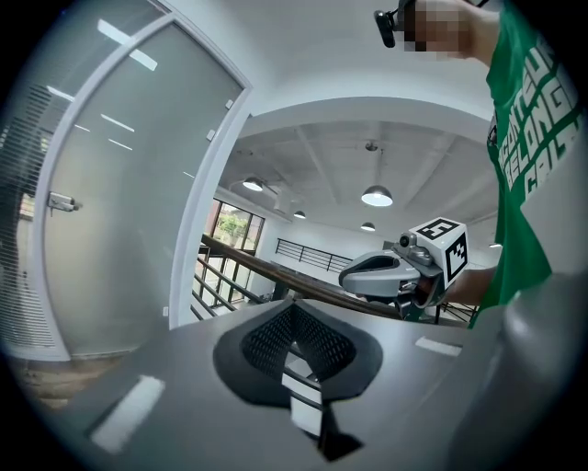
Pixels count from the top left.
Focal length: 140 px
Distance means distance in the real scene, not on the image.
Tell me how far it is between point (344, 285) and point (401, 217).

Around 6.46 meters

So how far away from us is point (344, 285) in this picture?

Around 0.17 meters

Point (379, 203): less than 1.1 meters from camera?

No

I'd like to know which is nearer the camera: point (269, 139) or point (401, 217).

Point (269, 139)

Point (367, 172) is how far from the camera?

Around 3.45 meters

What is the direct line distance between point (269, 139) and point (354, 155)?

Around 2.14 meters

